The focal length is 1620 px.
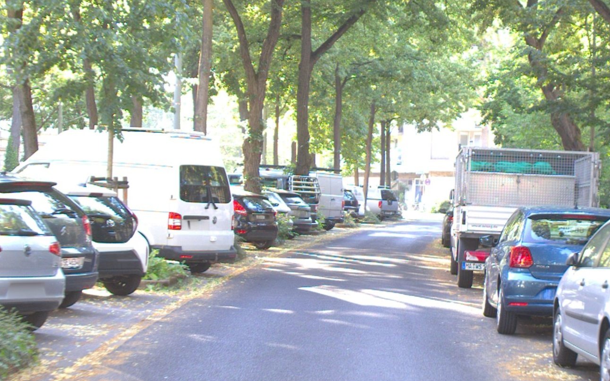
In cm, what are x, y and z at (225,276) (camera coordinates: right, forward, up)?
(-141, 2868, -152)

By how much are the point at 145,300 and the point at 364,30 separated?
33.9m

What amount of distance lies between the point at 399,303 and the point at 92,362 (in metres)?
8.38

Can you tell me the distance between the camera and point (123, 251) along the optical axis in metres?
21.5

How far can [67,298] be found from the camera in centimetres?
1622

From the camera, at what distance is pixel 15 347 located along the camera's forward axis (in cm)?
1297

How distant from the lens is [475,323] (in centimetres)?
1951

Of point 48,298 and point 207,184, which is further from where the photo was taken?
point 207,184

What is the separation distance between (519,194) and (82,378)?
15.0m

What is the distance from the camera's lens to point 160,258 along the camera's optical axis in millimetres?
22126

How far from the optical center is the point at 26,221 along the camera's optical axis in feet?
54.0

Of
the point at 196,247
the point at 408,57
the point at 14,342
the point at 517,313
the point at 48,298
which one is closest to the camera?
the point at 14,342

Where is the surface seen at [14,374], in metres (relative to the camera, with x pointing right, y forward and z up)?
(-2.27, 12.62, -1.43)

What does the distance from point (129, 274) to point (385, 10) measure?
1315 inches

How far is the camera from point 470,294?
988 inches

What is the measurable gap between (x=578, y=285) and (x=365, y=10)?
41006 millimetres

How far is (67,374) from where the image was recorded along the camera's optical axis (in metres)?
13.8

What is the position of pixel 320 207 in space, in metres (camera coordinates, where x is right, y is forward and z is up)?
(0.48, 49.26, -0.52)

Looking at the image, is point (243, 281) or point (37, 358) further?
point (243, 281)

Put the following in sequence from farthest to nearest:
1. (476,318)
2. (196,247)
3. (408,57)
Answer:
1. (408,57)
2. (196,247)
3. (476,318)

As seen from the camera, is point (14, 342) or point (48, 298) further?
point (48, 298)

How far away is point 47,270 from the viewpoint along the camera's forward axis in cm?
1597

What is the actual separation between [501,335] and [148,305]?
207 inches
